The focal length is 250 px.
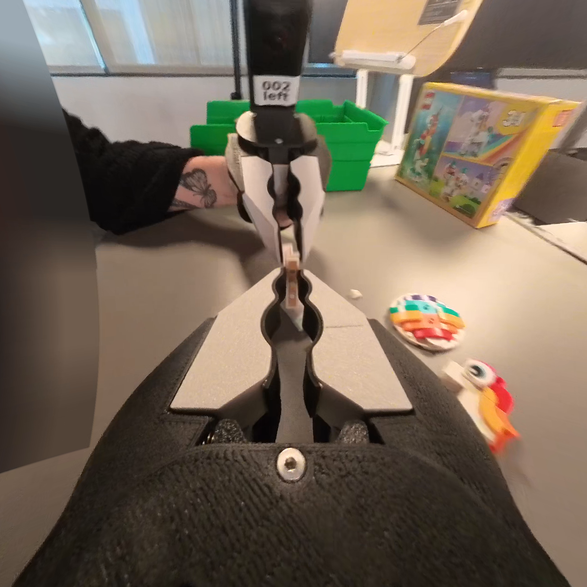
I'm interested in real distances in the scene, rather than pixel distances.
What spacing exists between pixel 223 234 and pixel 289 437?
259mm

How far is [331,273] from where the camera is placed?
278mm

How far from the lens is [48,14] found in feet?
6.076

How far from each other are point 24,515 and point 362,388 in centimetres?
19.7

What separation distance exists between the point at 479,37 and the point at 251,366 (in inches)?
74.50

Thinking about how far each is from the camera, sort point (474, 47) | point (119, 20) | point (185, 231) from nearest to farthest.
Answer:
1. point (185, 231)
2. point (474, 47)
3. point (119, 20)

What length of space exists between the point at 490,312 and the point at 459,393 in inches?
4.57

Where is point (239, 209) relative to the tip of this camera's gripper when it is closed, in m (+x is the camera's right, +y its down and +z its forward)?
(-0.053, -0.070, 0.091)

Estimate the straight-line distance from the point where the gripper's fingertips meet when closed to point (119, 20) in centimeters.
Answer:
308.3

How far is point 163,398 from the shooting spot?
6.7 cm

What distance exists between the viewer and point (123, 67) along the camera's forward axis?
6.911 feet

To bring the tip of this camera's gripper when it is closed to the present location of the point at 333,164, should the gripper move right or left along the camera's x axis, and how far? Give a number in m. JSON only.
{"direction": "right", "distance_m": 0.065}

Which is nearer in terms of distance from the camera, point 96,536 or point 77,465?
point 96,536

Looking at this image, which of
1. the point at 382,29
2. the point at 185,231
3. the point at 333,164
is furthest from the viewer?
the point at 382,29

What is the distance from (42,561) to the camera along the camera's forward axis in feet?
0.136

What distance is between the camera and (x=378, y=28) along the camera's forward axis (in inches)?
18.57

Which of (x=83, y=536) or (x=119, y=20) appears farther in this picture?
(x=119, y=20)

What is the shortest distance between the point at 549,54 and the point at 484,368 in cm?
207.8

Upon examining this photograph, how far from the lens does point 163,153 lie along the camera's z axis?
0.313 m

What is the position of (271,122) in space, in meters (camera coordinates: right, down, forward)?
(-0.020, -0.158, 0.227)

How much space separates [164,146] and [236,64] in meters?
0.702

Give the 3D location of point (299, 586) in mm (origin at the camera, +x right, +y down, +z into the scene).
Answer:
(1, 44, 37)

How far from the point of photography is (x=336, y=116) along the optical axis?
1.689ft

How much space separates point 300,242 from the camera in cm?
18.7

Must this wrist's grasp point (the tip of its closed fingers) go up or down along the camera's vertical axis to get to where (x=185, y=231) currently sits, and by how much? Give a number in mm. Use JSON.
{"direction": "up", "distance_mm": 70}

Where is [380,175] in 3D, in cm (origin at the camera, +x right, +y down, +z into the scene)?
(17.4, -23.5, 49.2)

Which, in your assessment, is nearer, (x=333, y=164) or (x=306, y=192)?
(x=306, y=192)
